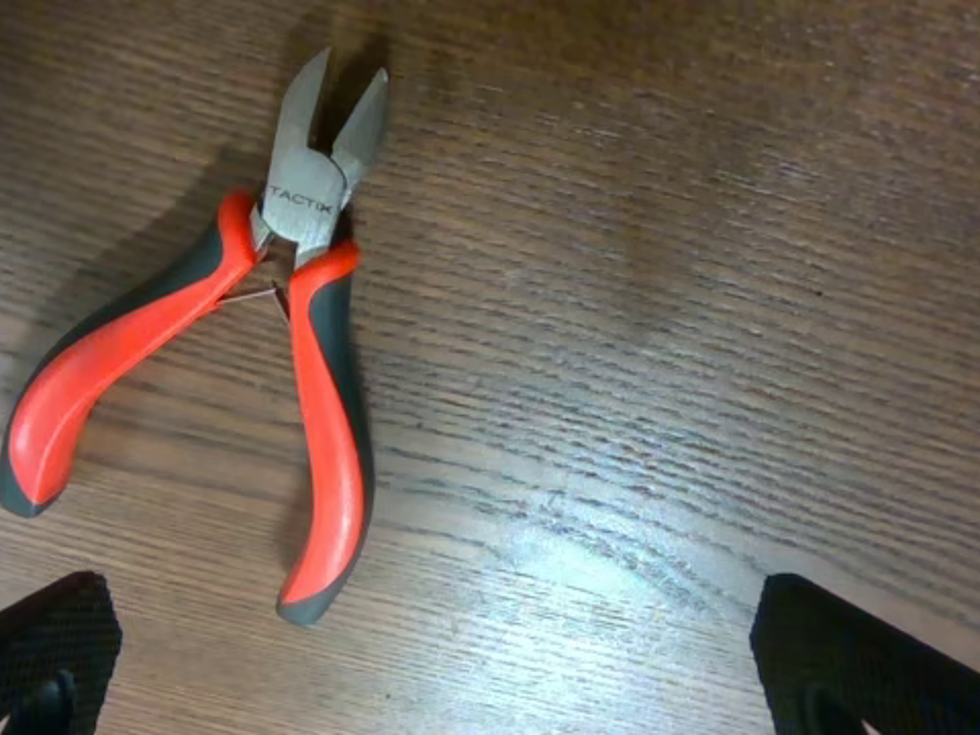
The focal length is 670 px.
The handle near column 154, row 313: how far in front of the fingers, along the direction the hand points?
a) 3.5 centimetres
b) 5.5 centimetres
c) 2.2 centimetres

a) 3.5 centimetres

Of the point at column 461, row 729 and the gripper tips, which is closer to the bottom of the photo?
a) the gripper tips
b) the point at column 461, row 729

b) the point at column 461, row 729

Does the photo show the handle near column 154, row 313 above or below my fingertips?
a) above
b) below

a) above

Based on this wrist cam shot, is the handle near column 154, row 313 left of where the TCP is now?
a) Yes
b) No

a) Yes

